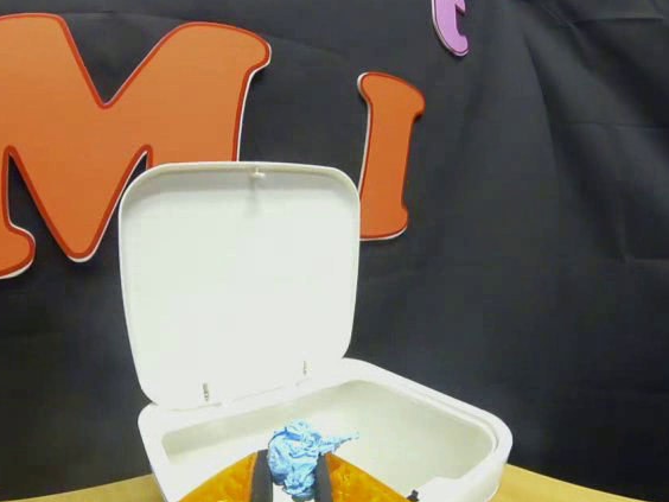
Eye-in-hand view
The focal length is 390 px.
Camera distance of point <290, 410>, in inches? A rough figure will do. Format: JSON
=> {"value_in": 12}
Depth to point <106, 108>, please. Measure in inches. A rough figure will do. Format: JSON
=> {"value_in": 12}
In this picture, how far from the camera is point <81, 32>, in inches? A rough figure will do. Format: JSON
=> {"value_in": 10}
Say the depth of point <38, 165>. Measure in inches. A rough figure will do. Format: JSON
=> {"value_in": 10}
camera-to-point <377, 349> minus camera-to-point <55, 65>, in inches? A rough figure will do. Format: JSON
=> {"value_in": 14}
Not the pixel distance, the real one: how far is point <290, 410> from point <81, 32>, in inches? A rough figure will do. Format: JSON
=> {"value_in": 18}
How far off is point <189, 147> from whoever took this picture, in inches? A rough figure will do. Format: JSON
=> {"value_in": 14}
